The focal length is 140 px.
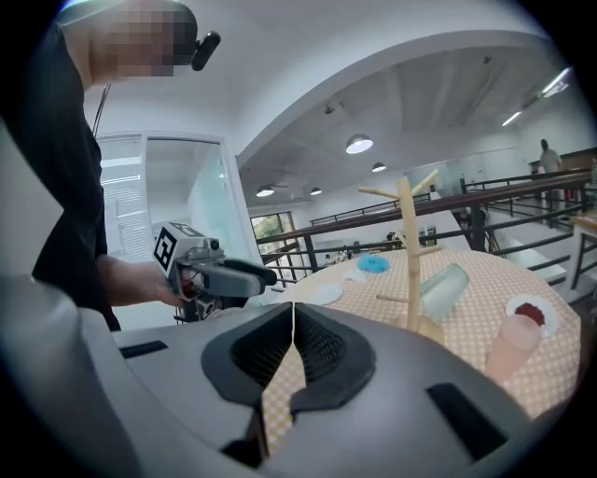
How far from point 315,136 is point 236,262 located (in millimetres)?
4661

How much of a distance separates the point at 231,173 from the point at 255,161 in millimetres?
3157

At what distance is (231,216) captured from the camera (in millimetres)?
1624

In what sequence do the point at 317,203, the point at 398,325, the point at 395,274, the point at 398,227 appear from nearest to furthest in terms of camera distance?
1. the point at 398,325
2. the point at 395,274
3. the point at 398,227
4. the point at 317,203

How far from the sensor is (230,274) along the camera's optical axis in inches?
6.53

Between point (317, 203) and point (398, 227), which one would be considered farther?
point (317, 203)

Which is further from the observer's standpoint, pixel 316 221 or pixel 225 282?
pixel 316 221

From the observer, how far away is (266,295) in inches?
67.14

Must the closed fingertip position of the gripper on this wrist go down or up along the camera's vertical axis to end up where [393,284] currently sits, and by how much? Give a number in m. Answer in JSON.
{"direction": "down", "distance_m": 0.128}

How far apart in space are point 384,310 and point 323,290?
0.257 metres

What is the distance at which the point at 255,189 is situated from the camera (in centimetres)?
496.4

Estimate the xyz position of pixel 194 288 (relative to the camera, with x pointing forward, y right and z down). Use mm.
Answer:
(175, -149, 77)

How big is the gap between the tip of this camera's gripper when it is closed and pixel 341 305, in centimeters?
41.9

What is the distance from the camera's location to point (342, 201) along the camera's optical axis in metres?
6.696

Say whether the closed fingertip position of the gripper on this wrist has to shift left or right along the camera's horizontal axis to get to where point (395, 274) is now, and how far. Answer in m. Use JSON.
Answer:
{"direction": "right", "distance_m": 0.426}

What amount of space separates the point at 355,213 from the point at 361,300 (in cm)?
678.9

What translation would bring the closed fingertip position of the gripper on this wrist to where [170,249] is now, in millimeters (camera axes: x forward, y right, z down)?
(55, -172, -33)

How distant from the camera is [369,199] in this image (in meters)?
5.924

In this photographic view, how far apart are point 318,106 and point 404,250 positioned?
11.705 feet

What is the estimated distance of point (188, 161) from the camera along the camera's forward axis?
1.525m

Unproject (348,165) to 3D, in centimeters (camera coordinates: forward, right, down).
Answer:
(571.8, 235.7, -314.0)

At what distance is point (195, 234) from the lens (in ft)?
0.683

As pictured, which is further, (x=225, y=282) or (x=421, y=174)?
(x=421, y=174)

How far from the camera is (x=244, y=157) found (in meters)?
1.756

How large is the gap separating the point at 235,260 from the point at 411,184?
705.4 cm

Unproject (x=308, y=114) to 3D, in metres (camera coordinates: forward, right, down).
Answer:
(2.754, 0.301, -2.908)

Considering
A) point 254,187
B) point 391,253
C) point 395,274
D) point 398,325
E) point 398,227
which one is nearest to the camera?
point 398,325
